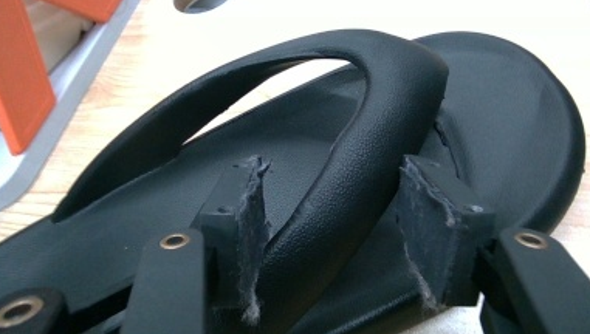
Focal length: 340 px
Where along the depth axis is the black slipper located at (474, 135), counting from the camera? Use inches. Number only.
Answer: 6
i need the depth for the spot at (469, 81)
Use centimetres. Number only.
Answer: 17
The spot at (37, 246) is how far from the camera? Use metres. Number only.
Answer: 0.17
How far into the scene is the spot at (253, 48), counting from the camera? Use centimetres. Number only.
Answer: 22
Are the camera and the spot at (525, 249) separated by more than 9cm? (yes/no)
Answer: No
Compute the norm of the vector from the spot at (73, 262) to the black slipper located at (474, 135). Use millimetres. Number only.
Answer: 191
